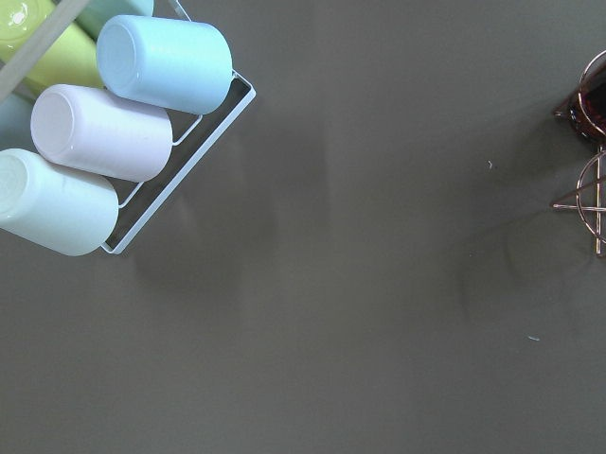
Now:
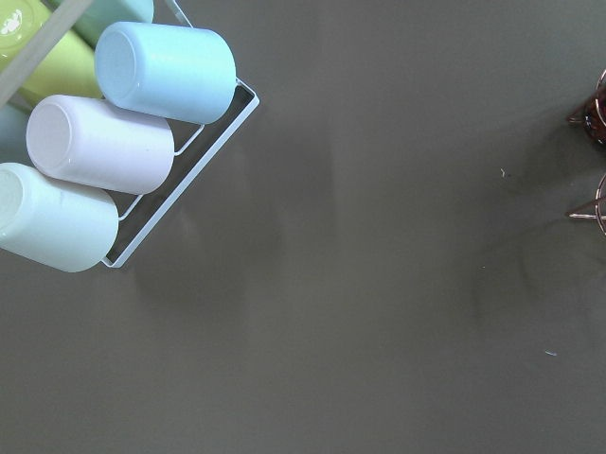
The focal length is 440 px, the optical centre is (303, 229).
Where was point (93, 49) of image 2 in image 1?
[95, 41]
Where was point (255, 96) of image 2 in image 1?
[251, 89]
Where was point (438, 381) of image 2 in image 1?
[425, 364]
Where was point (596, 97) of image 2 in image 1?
[579, 91]
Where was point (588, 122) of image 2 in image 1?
[573, 116]
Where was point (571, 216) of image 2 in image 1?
[555, 206]
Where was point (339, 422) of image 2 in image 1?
[329, 403]
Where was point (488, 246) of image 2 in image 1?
[474, 235]
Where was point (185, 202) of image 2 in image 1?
[183, 191]
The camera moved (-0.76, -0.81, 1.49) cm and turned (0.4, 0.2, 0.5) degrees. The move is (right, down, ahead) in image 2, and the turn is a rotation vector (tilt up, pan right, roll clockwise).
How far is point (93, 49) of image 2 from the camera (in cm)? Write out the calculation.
Same point in image 1: (95, 41)
Lens distortion: small
Without the rotation = (95, 41) rotated by (-0.4, -0.2, -0.5) degrees = (92, 46)
Parallax in y = 46 − 49 = -3 px, too small to triangulate
Depth ≈ 38.2 cm
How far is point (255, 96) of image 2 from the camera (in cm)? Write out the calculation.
Same point in image 1: (251, 89)
Lens distortion: small
Without the rotation = (251, 89) rotated by (-0.4, -0.2, -0.5) degrees = (248, 93)
Parallax in x = 248 − 255 = -7 px, too small to triangulate
Depth ≈ 44.7 cm
